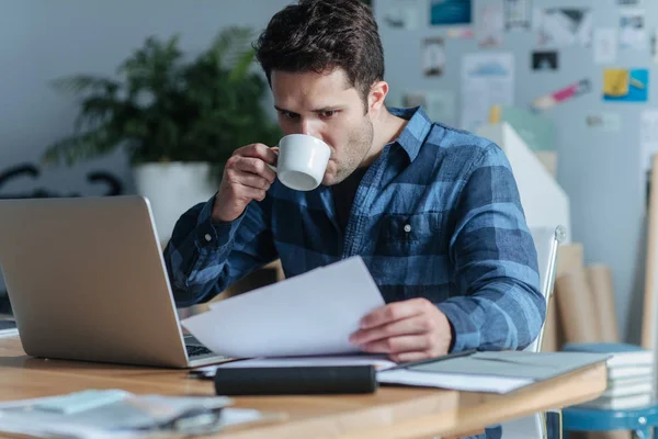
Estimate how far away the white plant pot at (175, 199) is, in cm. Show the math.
Edge pixels: (135, 188), (216, 188)
Physical size ≈ 25.1 cm
Size in the image = 216 − 135 = 81 px
Focal length ≈ 1000 px
Distance from the camera = focal length × physical size / size in the image = 1000 × 25.1 / 81 = 309.9 cm
